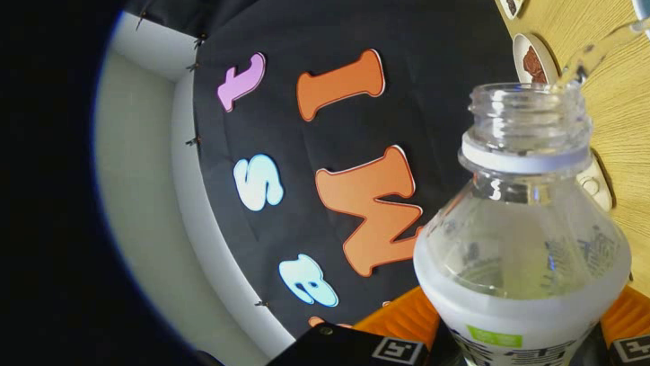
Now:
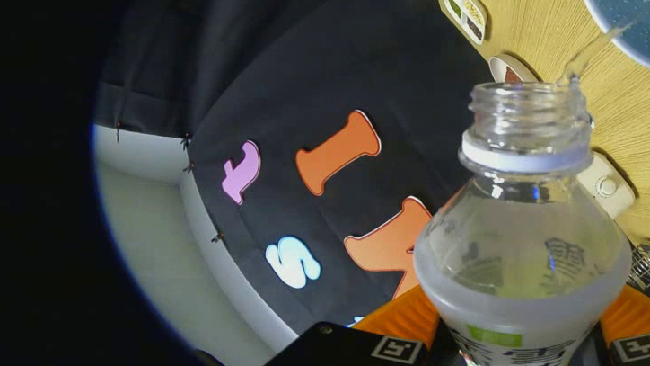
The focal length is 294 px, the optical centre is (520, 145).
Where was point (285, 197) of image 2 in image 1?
[275, 115]
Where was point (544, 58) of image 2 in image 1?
[569, 46]
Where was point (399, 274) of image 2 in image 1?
[359, 220]
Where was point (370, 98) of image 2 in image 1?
[389, 41]
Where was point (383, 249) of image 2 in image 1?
[352, 191]
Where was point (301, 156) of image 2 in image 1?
[304, 79]
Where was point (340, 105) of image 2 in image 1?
[358, 41]
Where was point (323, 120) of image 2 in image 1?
[337, 51]
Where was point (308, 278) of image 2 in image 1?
[267, 202]
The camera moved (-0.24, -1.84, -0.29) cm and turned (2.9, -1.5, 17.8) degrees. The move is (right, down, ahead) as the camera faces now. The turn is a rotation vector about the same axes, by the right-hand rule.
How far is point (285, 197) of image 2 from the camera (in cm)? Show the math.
In image 1: (275, 115)
Lens distortion: too large to triangulate
Estimated depth: about 70.2 cm
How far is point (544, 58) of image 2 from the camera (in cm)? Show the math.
In image 1: (569, 46)
Lens distortion: too large to triangulate
Estimated depth: about 42.9 cm
